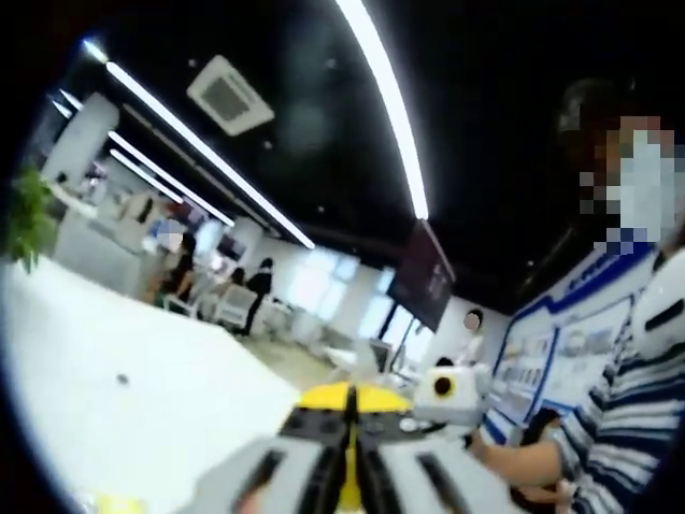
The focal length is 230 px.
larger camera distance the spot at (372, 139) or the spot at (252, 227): spot at (252, 227)
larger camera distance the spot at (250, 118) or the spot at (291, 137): spot at (291, 137)
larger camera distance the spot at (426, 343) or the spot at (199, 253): spot at (199, 253)
